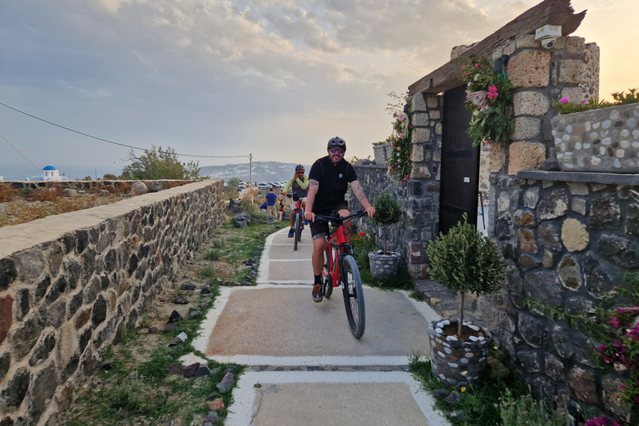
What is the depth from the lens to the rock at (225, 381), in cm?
315.6
